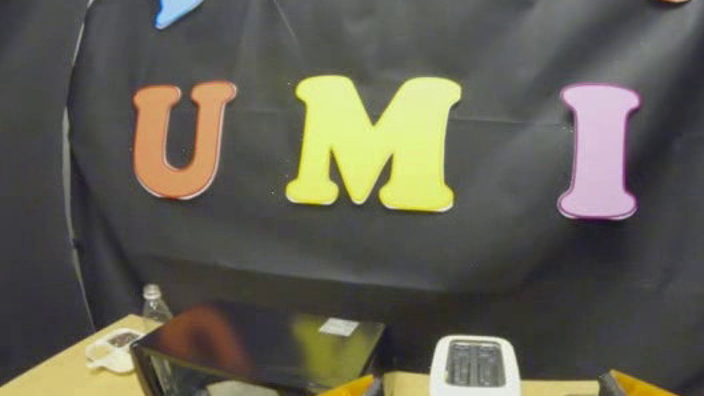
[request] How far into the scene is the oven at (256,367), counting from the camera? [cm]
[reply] 49.3 cm
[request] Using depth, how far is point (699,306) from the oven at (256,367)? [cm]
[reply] 86.8 cm
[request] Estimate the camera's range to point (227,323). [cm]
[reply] 64.4 cm
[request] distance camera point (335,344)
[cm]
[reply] 57.5 cm
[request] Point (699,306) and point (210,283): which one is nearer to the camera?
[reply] point (699,306)
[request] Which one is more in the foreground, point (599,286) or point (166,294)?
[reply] point (599,286)
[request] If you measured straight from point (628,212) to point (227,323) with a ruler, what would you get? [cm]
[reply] 76.3 cm
